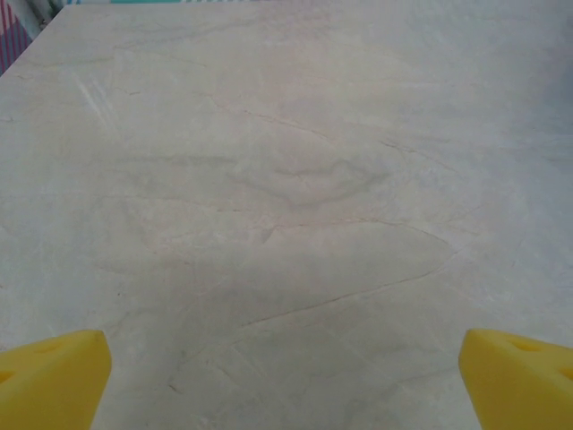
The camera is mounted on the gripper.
Along the camera's viewing axis, the spot at (94, 60) is 318 mm out.
The spot at (286, 336) lies at roughly 167 mm from the camera.
Along the camera's viewing axis, the tabletop located at (295, 179) is 222 mm out.
In this photo, of the spot at (431, 145) and the spot at (106, 317), the one closer to the camera is the spot at (106, 317).
Of the spot at (218, 313) and the spot at (491, 63), the one with the larger depth is the spot at (491, 63).
